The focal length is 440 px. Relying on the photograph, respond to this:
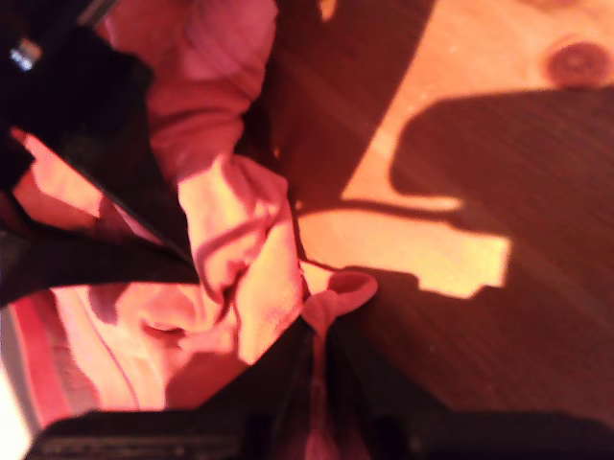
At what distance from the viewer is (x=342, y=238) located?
5.88 inches

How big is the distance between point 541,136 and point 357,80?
0.198ft

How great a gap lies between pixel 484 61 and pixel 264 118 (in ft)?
0.268

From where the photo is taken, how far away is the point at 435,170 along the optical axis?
0.131m

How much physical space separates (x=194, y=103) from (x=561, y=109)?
0.357 feet

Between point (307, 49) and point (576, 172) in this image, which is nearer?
point (576, 172)

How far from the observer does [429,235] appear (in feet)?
0.432

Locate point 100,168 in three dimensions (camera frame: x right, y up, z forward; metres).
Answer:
(-0.059, 0.017, 0.122)

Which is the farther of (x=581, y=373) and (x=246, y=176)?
(x=246, y=176)

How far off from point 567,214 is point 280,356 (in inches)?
3.14

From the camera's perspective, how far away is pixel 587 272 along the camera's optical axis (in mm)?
109

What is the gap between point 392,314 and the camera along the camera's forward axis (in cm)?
13.8

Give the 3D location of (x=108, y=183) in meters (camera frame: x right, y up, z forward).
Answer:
(-0.060, 0.014, 0.128)

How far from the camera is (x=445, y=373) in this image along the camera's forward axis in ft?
0.423

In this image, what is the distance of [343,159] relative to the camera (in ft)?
0.489

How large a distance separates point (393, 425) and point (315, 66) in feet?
0.420

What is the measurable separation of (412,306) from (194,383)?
0.084 metres

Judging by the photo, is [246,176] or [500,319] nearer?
[500,319]

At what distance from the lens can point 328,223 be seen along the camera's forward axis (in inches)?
6.01

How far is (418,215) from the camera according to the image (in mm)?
134

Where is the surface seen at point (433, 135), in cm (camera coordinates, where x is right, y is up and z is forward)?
(3.6, 2.8, 13.1)
